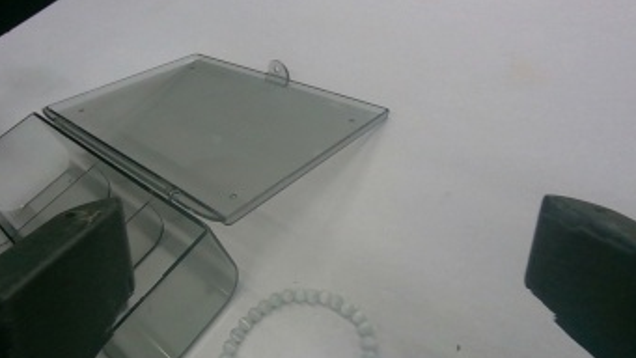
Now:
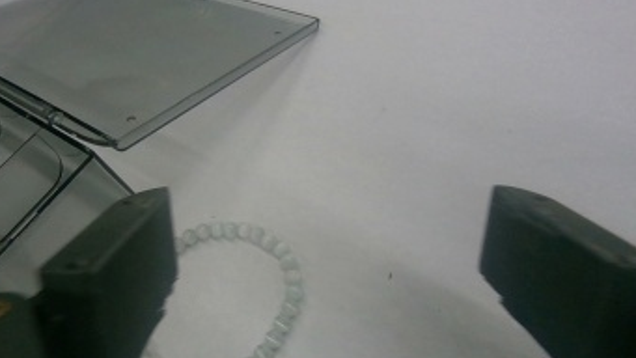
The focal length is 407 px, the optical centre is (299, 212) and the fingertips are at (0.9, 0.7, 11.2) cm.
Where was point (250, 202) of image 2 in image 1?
[329, 271]
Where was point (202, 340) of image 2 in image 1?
out of view
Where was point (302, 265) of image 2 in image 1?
[377, 332]
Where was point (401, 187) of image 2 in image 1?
[468, 265]
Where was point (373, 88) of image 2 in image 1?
[438, 173]
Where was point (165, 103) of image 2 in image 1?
[263, 183]
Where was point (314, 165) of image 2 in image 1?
[386, 240]
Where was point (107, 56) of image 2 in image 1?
[205, 136]
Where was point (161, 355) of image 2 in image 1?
out of view
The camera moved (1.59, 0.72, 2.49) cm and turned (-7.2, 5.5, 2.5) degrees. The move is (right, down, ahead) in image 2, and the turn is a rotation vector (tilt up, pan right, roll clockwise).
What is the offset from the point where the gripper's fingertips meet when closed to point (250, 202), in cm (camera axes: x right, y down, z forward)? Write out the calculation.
Same point in image 1: (329, 271)
Lens distortion: small
Corrected for the turn = (329, 271) rotated by (7.2, -5.5, -2.5) degrees = (291, 219)
Shift in x = 291 - 250 = 41 px
Pixels from centre = 291 - 299 = -8 px
Depth = (focal length × move right - pixels from centre × move ahead) / shift = (407 × 1.59 - (-8) × 2.49) / 41 = (647.13 - (-19.92)) / 41 = 667.05 / 41 = 16.3 cm
Right of the camera = (x - centre x) × depth / focal length = (250 - 299) × 16.3 / 407 = -2.0 cm
Down from the camera = (y - centre y) × depth / focal length = (202 - 212) × 16.3 / 407 = -0.4 cm
Offset = (right, down, depth) - fingertips = (-2.0, -0.4, 16.3) - (0.9, 0.7, 11.2) = (-2.9, -1.1, 5.1) cm
Between the fingers? no
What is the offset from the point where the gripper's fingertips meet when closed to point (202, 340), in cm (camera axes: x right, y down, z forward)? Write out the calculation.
Same point in image 1: out of view, so can't triangulate
Estimated depth ≈ 13.9 cm
Right of the camera = (x - centre x) × depth / focal length = (202 - 299) × 13.9 / 407 = -3.3 cm
Down from the camera = (y - centre y) × depth / focal length = (340 - 212) × 13.9 / 407 = 4.4 cm
Offset = (right, down, depth) - fingertips = (-3.3, 4.4, 13.9) - (0.9, 0.7, 11.2) = (-4.2, 3.7, 2.7) cm
Between the fingers? no
